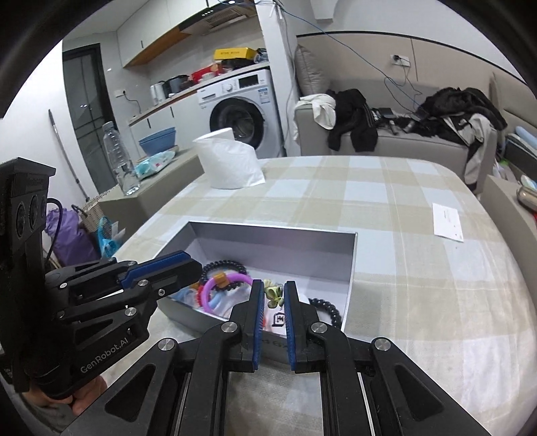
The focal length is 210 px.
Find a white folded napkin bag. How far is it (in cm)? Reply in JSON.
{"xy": [228, 161], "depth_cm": 41.6}
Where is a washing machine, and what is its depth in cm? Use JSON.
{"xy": [241, 114], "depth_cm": 131.4}
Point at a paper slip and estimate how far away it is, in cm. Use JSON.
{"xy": [447, 221], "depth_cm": 22.7}
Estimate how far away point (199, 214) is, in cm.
37.4
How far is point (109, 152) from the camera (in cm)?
39.5
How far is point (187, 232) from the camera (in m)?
0.224
